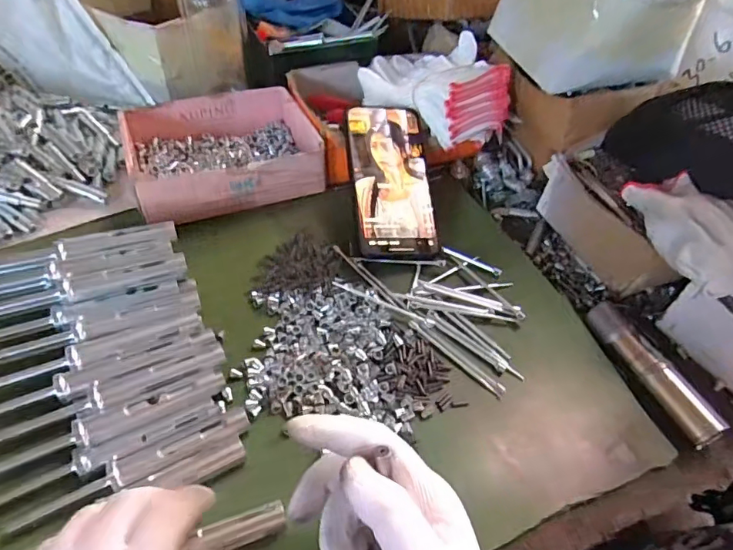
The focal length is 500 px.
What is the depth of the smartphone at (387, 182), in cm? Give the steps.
Opposite edges: (383, 107), (400, 256)
True size across the view ≈ 13.9 cm
Size in pixels = √((400 - 383)² + (256 - 107)²) = 150 px
Distance = focal length · true size / size in pixels = 500 · 13.9 / 150 = 46.3 cm
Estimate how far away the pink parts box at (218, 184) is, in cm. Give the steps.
Opposite edges: (127, 173), (320, 135)
True size across the view ≈ 19.7 cm
Size in pixels = √((320 - 127)² + (173 - 135)²) = 197 px
Distance = focal length · true size / size in pixels = 500 · 19.7 / 197 = 50.0 cm
